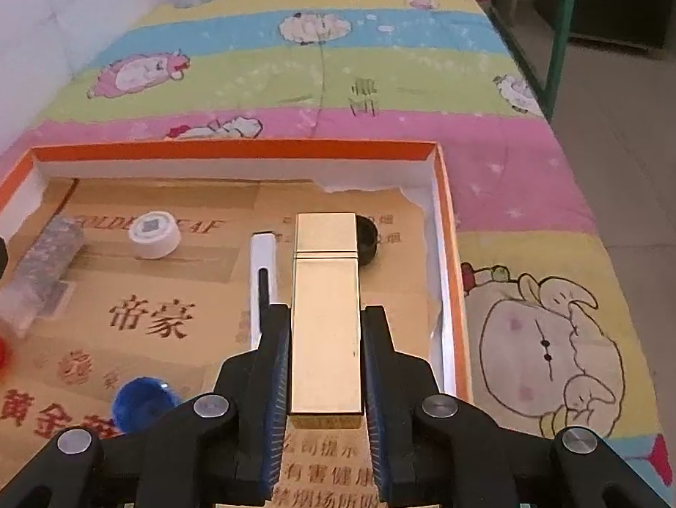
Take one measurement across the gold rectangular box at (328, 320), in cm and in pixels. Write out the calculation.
Actual size ~ 1.8 cm
Edge pixels: (292, 320), (360, 320)
Size in the image = 360 - 292 = 68 px
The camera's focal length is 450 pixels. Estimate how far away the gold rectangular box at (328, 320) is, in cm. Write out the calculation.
Distance = focal length * actual size / size in the image = 450 * 1.8 / 68 = 11.9 cm
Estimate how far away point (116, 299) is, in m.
0.22
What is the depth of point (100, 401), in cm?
18.0
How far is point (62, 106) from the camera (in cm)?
41.0
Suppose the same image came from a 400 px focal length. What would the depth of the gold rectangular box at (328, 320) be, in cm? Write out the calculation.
Distance = focal length * actual size / size in the image = 400 * 1.8 / 68 = 10.6 cm
